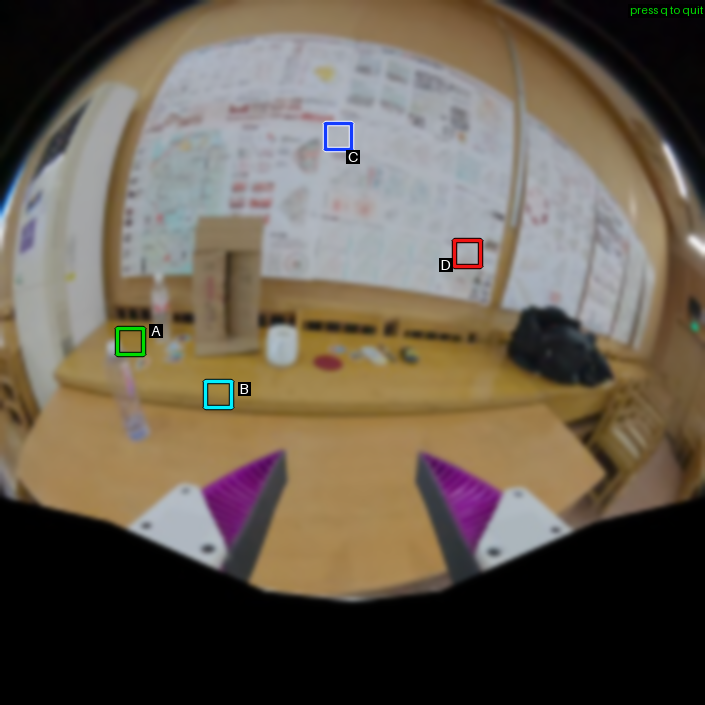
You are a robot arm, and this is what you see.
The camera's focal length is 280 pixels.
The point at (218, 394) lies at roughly 0.610m from the camera.
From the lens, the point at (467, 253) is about 1.066m away.
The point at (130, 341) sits 0.725m from the camera.
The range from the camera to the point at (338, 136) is 0.772m.
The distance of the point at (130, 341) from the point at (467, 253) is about 1.375m.
